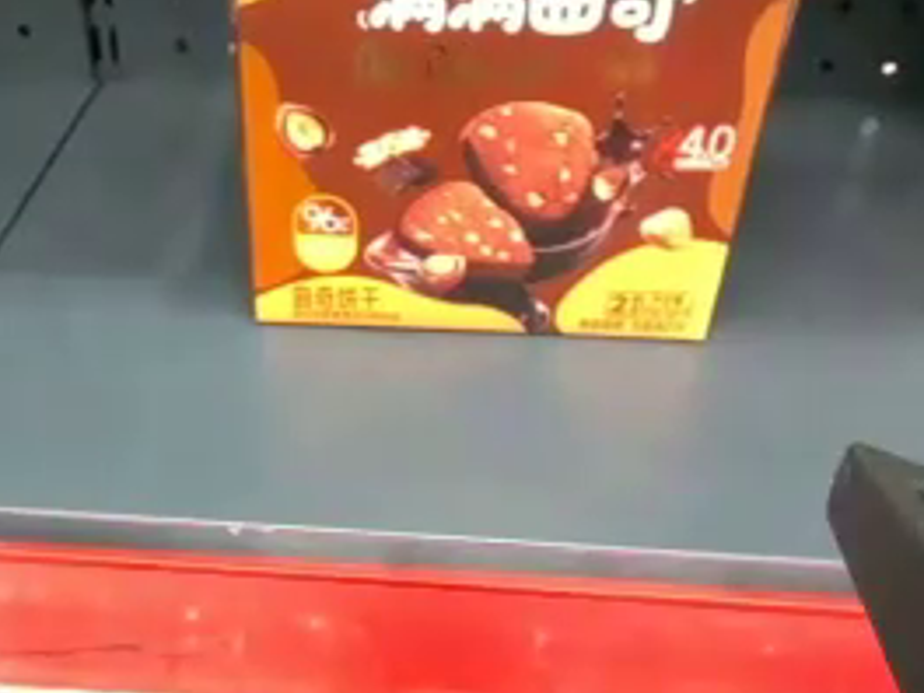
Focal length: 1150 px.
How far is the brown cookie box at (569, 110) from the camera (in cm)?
29.4
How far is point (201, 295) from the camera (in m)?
0.36
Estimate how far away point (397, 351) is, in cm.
33.6
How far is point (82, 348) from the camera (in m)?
0.34
